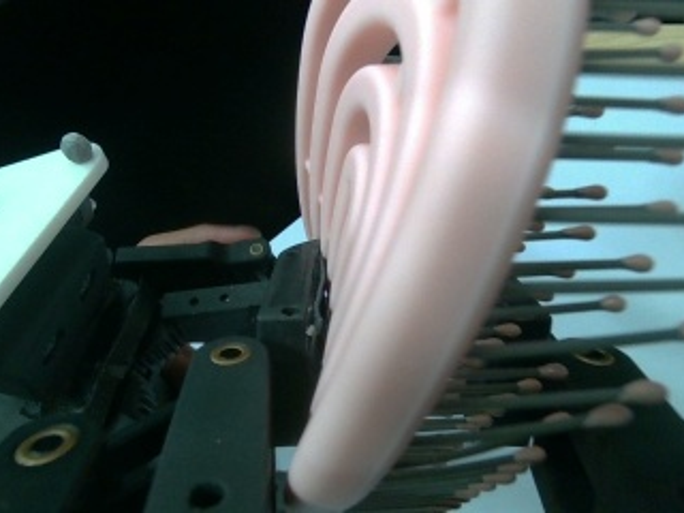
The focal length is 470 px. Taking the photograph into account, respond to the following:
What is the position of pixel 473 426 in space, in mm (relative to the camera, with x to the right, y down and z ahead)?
(19, 25, 68)

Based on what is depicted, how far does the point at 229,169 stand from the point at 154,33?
297 mm

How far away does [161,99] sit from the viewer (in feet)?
2.91

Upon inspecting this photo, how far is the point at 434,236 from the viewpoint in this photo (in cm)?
3.9

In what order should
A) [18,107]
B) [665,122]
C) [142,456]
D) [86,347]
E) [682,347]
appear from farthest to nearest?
[18,107], [665,122], [682,347], [86,347], [142,456]

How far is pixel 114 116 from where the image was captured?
2.825 ft

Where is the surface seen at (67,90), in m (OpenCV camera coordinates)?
(-0.483, -0.292, 0.806)

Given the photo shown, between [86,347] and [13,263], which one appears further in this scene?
[86,347]

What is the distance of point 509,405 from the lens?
66 mm

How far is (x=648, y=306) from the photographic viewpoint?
0.831 ft

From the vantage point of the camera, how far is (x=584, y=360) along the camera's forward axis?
7.1 cm

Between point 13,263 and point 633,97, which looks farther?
point 633,97

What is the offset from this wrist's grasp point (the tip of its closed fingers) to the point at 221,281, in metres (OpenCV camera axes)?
(-0.050, 0.002, 0.051)

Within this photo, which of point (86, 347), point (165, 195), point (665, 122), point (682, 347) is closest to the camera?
point (86, 347)

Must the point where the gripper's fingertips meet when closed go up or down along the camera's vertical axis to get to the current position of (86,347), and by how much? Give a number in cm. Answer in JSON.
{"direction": "down", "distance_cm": 2.2}

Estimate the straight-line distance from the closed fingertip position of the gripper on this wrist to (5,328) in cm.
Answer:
9.8

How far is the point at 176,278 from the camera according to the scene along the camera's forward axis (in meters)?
0.16

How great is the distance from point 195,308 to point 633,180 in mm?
303

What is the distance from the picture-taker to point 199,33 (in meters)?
0.87

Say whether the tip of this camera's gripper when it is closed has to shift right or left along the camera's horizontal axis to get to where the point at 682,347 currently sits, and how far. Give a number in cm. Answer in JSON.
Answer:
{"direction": "right", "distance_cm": 16.3}

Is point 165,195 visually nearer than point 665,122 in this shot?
No

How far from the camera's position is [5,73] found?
75.0 cm

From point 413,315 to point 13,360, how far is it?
0.13 m

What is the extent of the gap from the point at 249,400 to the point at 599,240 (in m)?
0.30

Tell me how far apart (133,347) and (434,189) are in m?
0.14

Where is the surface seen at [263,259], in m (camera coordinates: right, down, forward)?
(-0.027, 0.001, 0.162)
